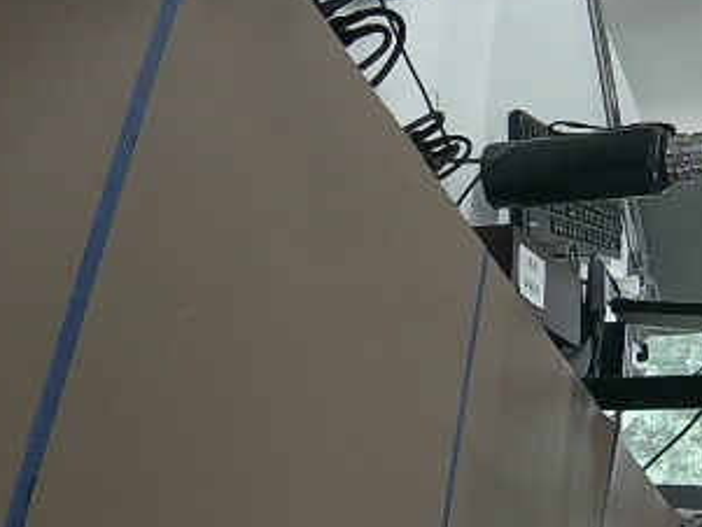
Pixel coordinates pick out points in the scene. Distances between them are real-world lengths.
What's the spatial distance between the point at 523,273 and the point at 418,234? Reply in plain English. distance from the point at 523,273 to the point at 418,234 is roughly 325 mm
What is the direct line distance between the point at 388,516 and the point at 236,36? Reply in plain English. distance from the point at 388,516 to the point at 236,36 is roughly 309 mm
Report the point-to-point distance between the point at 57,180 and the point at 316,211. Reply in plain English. Measured point to point, the point at 57,180 and the point at 316,211 are 205 mm apart.
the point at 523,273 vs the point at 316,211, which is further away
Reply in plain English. Comparing the point at 523,273 with the point at 316,211, the object at greater depth is the point at 523,273.
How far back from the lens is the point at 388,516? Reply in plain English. The depth at the point at 388,516 is 672 mm.
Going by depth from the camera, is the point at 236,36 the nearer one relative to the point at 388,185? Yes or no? Yes.
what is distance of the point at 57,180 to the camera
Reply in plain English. The point at 57,180 lies at roughly 430 mm from the camera.
